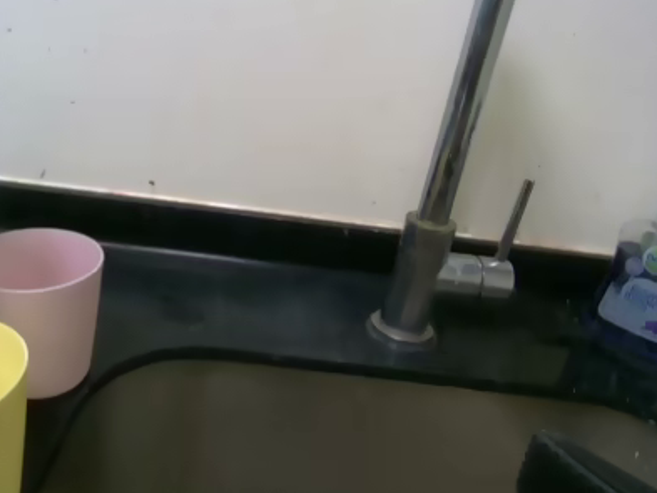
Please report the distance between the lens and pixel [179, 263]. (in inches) Approximately 19.1 in
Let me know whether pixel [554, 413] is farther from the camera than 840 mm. No
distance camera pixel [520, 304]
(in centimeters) Approximately 52.6 cm
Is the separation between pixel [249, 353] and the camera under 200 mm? No
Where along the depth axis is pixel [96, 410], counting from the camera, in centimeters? Approximately 32.3 cm
